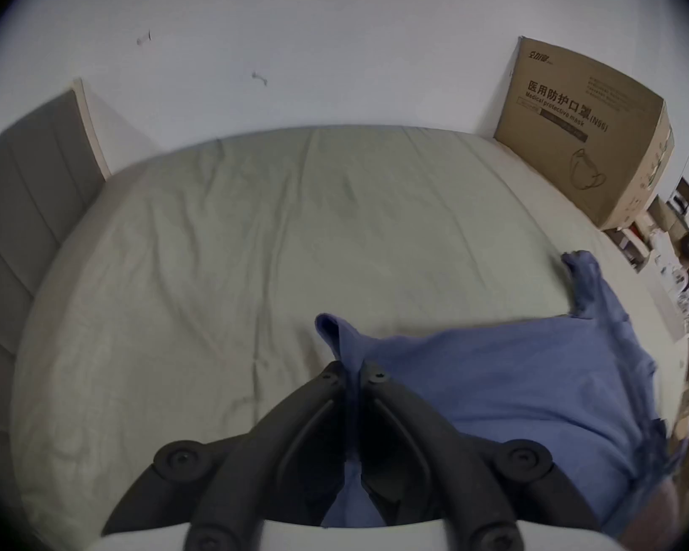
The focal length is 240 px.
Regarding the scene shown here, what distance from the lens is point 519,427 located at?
0.587ft

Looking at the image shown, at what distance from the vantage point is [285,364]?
0.214 metres

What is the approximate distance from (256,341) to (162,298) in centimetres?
14.5

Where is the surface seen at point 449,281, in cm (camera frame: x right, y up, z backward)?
(13.3, -0.9, -28.5)

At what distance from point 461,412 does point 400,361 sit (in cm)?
8.2

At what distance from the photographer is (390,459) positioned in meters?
0.068

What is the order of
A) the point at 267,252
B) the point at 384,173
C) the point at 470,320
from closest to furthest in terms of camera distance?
the point at 470,320
the point at 267,252
the point at 384,173

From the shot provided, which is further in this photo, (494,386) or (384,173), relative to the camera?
(384,173)

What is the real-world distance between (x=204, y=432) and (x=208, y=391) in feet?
0.133

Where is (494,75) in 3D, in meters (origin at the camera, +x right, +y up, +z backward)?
(0.567, 0.755, -0.572)

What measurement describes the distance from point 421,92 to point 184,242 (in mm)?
815

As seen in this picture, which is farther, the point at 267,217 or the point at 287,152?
the point at 287,152

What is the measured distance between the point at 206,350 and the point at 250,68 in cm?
69.8

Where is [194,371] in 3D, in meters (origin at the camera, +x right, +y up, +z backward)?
(-0.149, -0.097, -0.199)

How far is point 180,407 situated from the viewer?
0.570 feet

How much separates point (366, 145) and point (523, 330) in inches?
20.79

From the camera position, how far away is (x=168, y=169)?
1.525ft

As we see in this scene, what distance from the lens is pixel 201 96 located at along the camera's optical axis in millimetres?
475

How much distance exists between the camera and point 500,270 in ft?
0.991

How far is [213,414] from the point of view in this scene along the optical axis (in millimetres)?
176

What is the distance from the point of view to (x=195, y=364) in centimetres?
20.3

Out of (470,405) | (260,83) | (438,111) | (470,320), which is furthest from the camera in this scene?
(438,111)

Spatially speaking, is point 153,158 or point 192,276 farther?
point 153,158
